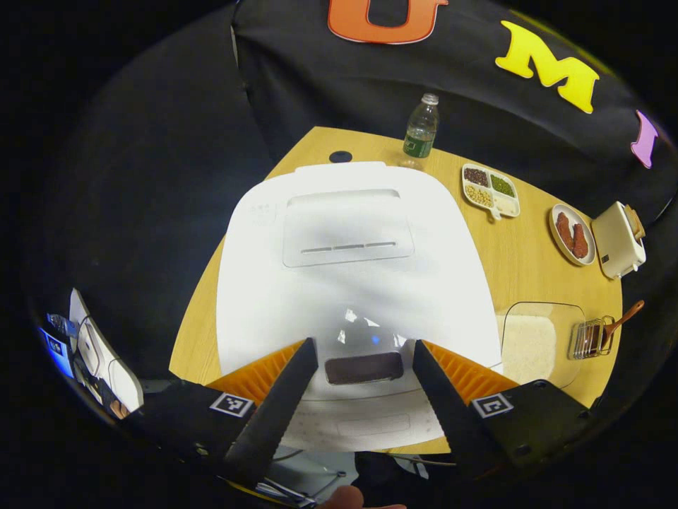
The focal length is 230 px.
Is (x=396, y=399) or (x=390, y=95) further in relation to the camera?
(x=390, y=95)

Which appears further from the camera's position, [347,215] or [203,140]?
[203,140]

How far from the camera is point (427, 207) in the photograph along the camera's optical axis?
0.632 feet

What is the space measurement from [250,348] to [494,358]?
18.5 centimetres

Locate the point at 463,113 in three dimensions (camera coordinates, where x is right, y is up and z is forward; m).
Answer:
(0.319, 0.442, 0.427)

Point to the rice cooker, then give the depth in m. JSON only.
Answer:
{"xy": [349, 261], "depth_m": 0.172}

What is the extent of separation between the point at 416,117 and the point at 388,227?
0.305 m

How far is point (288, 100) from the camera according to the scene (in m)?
0.537

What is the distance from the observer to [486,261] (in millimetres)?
332

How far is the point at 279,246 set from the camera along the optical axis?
0.182 m

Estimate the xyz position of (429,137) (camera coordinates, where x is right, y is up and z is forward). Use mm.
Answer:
(159, 250, 343)

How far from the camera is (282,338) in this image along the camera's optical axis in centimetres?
14.9

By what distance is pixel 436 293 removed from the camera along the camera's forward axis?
0.156 meters

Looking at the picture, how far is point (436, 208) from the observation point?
0.192m

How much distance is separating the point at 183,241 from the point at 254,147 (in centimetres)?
44.0

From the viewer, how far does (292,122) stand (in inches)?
24.54

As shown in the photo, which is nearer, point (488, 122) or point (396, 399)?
point (396, 399)

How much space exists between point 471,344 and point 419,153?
39.9cm
